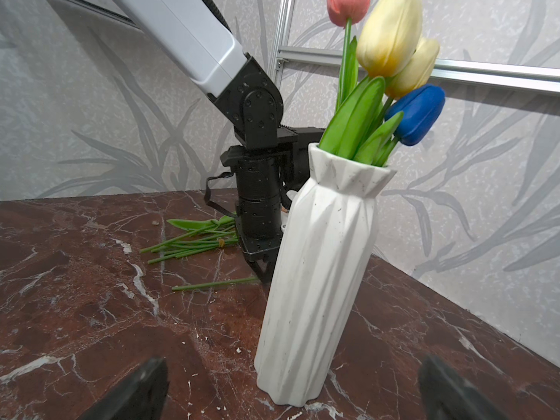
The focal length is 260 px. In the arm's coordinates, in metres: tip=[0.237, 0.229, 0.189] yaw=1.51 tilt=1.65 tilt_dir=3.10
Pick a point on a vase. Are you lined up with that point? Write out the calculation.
Vase: pixel (314, 275)
Going straight down, the gripper lands: below the picture
Error right in the picture ~ 0.028 m
Error up in the picture ~ 0.111 m
Picture right, in the arm's axes = (cos(yaw), sin(yaw)) = (cos(1.51), sin(1.51)) = (0.061, 0.998)
Picture up, in the arm's axes = (-sin(yaw), cos(yaw)) = (-0.998, 0.061)
Move = error right * picture right + error up * picture up = 0.028 * (0.061, 0.998) + 0.111 * (-0.998, 0.061) = (-0.109, 0.035) m
New position = tip + move = (0.237, 0.229) + (-0.109, 0.035) = (0.128, 0.264) m
Distance to move = sqrt((-0.109)**2 + 0.035**2) = 0.114 m
Lined up (within 0.02 m)? 0.114 >= 0.02, so no
